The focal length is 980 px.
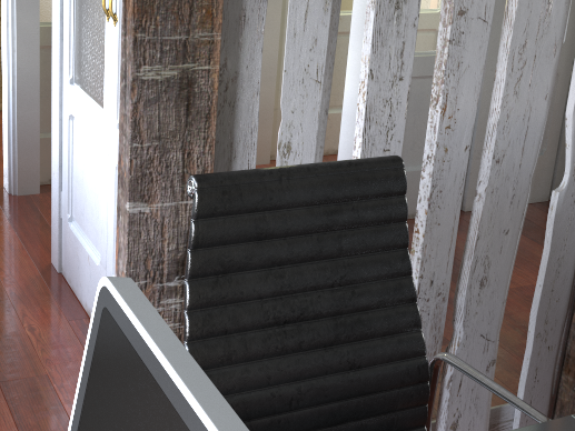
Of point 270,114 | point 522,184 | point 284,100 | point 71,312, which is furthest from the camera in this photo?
point 270,114

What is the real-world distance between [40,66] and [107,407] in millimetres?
3554

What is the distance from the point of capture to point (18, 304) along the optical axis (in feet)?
10.8

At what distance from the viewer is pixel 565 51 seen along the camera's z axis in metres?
4.37

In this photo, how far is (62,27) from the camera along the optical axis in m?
3.21

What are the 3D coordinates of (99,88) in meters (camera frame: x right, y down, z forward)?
(-0.57, -0.39, 2.96)

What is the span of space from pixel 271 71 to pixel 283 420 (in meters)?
3.09

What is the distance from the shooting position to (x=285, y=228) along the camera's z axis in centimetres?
171

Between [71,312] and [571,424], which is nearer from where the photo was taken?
[571,424]

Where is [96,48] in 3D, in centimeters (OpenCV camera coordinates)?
(-58, -51, 295)

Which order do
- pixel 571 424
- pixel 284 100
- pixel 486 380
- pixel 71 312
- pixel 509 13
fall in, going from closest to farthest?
pixel 571 424
pixel 486 380
pixel 284 100
pixel 509 13
pixel 71 312

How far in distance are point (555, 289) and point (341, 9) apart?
15.5ft

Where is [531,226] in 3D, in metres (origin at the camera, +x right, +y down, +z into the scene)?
(1.06, 0.04, 4.35)

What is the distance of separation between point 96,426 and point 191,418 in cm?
18

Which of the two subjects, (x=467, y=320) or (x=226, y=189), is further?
(x=467, y=320)

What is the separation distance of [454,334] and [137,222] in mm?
975

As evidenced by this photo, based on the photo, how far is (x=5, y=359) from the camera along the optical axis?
117 inches

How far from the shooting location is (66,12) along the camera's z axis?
10.3 feet

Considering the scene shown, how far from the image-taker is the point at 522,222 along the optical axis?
2.47 metres

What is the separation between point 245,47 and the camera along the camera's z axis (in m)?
1.93

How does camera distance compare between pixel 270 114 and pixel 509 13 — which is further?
pixel 270 114

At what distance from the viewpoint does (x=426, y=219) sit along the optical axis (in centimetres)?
232

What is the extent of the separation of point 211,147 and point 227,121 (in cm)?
7
